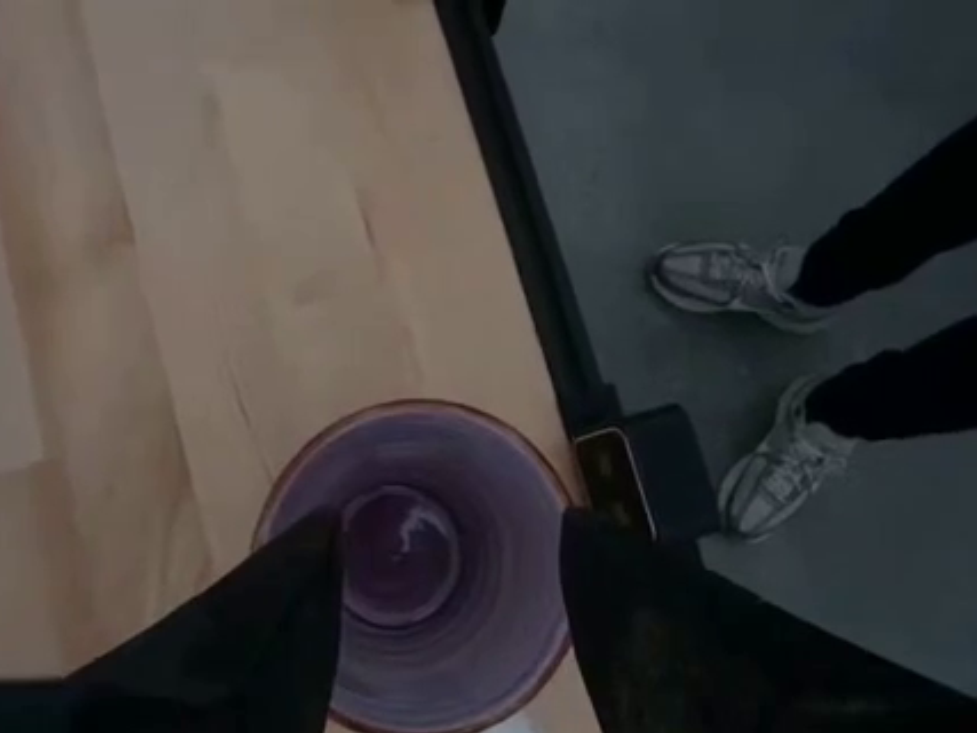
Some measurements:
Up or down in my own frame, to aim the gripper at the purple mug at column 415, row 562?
down
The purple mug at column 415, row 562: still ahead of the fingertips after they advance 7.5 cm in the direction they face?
yes
